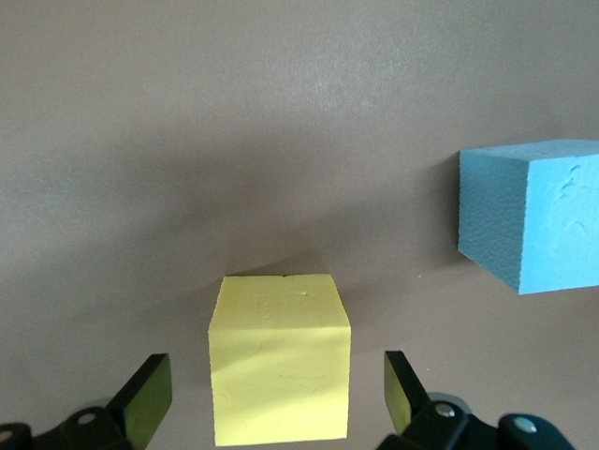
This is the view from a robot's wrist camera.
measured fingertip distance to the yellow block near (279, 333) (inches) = 0.7
